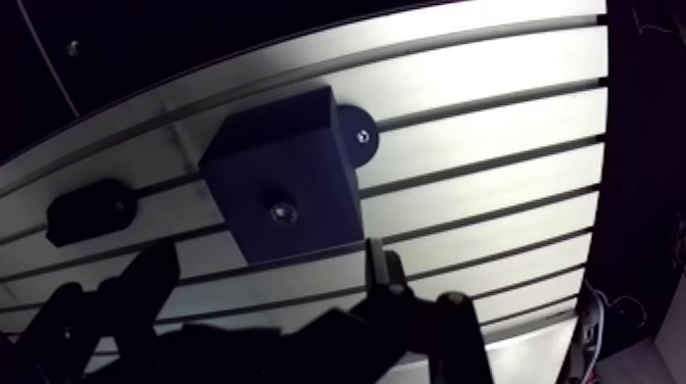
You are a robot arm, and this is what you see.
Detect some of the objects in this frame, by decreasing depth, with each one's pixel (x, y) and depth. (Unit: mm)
- black plastic bracket: [102, 207], 280 mm
- dark blue box: [281, 176], 204 mm

